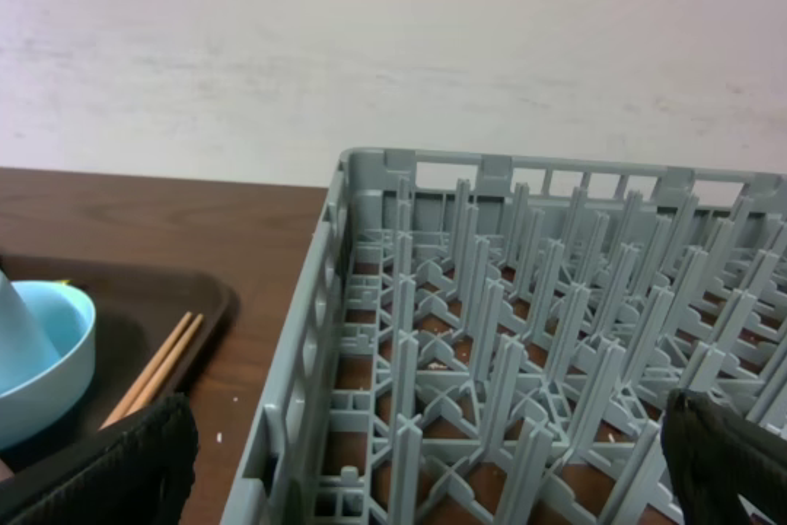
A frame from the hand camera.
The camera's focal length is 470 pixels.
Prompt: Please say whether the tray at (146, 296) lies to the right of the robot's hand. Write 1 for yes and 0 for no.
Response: 0

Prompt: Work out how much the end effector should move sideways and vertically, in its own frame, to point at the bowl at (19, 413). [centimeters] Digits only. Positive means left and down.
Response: 21.6, 10.9

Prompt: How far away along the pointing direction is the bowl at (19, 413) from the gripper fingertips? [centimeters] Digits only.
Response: 12.2

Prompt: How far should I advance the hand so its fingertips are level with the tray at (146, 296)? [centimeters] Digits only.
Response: 26.6

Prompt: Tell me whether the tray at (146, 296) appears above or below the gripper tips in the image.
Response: above

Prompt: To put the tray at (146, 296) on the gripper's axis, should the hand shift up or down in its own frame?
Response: down

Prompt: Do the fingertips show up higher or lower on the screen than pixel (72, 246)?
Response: lower

